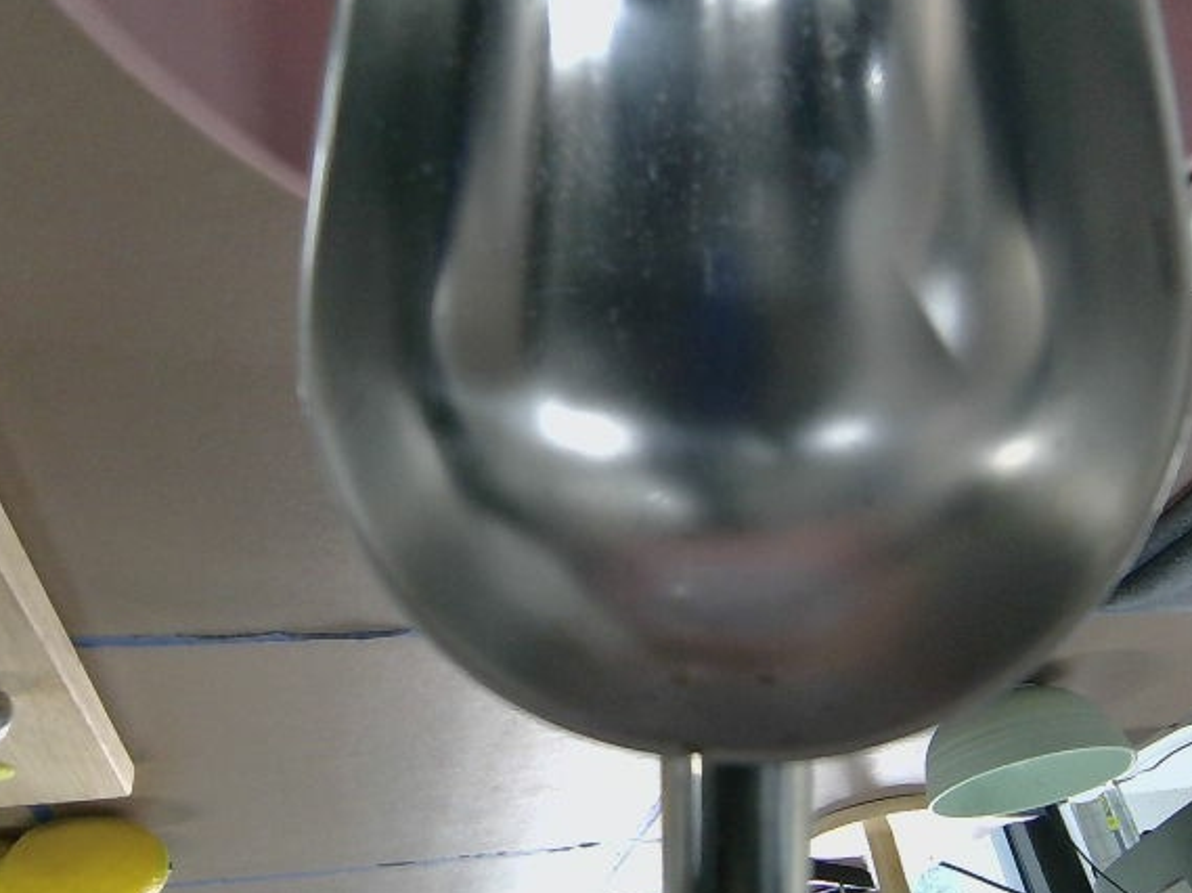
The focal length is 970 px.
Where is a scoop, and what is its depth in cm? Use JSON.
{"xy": [746, 305], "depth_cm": 8.8}
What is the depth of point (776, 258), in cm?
8.8
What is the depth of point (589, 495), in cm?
8.8
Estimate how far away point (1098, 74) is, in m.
0.095
